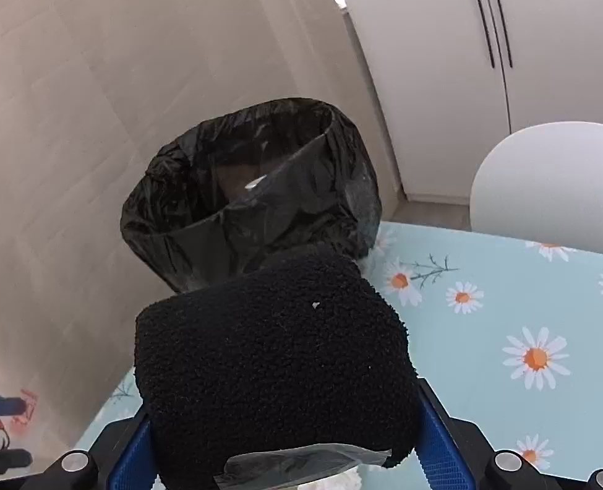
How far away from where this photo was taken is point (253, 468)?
0.089 m

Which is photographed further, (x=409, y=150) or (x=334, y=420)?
(x=409, y=150)

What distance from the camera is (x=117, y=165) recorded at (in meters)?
0.625

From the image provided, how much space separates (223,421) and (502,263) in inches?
14.85

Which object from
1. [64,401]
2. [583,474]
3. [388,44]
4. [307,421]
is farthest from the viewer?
[388,44]

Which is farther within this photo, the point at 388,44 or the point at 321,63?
the point at 388,44

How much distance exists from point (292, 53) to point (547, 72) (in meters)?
0.820

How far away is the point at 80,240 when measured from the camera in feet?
1.901

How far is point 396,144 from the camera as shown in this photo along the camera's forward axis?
4.978 feet

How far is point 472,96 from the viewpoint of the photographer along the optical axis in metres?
1.185

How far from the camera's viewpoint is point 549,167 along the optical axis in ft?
1.387

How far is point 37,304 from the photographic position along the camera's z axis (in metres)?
0.515

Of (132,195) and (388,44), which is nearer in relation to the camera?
(132,195)

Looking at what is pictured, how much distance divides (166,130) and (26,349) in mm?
483

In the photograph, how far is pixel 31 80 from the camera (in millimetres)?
465

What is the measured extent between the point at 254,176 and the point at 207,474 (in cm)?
44.9

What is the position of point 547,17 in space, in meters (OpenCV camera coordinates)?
(0.752, -0.725, 0.830)

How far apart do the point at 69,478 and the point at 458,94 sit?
1441 millimetres

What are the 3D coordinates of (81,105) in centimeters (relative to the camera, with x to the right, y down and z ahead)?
(-37.4, -25.3, 55.1)

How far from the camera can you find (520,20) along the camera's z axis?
89.3cm

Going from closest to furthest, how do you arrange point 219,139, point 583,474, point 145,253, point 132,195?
point 583,474
point 145,253
point 132,195
point 219,139

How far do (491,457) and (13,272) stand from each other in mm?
649

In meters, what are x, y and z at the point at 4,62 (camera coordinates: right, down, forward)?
(-0.464, -0.311, 0.417)
